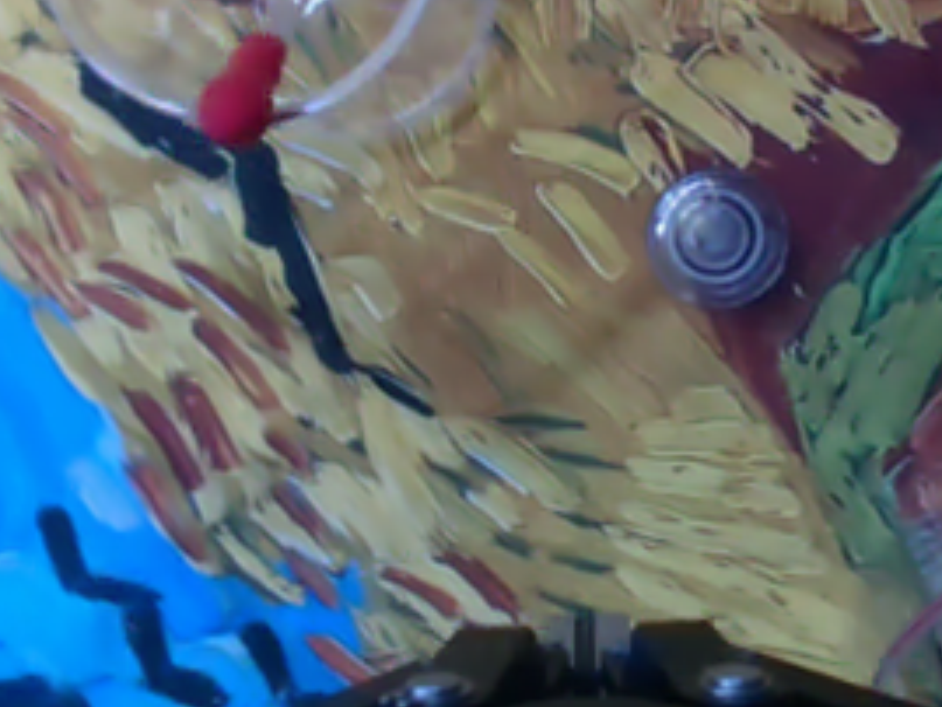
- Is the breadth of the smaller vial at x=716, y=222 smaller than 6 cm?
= Yes
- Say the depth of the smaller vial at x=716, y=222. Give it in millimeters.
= 423
